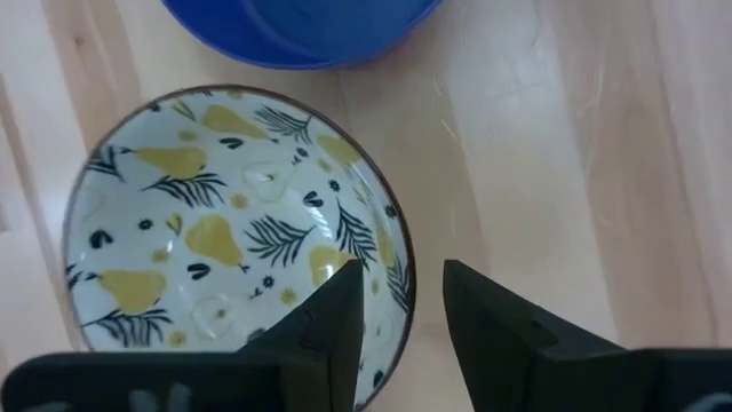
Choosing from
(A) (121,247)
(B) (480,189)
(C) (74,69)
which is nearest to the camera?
(A) (121,247)

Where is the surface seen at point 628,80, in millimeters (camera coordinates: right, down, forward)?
(98, -48, 138)

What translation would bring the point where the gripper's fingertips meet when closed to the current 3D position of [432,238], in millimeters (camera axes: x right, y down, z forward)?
(17, -6, 47)

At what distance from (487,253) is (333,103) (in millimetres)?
90

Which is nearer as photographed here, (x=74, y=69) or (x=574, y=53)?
(x=574, y=53)

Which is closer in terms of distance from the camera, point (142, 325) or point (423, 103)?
point (142, 325)

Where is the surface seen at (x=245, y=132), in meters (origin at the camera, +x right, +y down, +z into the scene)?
(-0.041, -0.025, 0.124)

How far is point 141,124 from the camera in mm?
117

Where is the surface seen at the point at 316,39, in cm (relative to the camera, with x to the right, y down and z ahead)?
(-2.1, -6.9, 15.3)

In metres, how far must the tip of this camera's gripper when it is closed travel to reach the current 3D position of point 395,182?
0.055

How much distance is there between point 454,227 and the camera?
154 mm

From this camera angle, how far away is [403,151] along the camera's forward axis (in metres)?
0.154

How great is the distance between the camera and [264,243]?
5.46 inches

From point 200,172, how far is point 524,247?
0.418 feet

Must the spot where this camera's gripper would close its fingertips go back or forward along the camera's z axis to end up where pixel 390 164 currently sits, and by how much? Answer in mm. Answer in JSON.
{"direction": "forward", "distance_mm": 47}

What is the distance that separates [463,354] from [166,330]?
0.345 ft

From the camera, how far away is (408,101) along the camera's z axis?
152 millimetres

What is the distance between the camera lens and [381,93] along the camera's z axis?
0.154 m

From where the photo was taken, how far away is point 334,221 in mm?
134

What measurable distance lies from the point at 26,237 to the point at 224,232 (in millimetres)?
133

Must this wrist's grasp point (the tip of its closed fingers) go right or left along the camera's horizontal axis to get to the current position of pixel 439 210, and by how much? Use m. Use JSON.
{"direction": "right", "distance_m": 0.019}

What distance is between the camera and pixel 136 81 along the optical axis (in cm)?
17.1

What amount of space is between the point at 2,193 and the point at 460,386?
0.244 meters

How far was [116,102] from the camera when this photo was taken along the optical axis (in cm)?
17.3

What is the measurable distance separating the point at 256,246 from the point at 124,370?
0.343 ft

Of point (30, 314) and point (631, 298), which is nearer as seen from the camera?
point (631, 298)

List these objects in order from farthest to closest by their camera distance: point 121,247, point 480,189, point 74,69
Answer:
1. point 74,69
2. point 480,189
3. point 121,247
